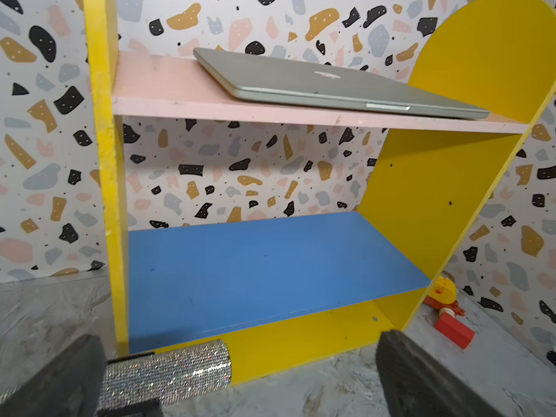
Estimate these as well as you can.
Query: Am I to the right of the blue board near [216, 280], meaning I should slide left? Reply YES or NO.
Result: YES
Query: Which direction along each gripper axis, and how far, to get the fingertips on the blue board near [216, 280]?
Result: 3.5 centimeters to the left, then 21.4 centimeters down, then 25.0 centimeters forward
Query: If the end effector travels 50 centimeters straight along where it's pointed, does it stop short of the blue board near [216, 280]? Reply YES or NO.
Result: NO
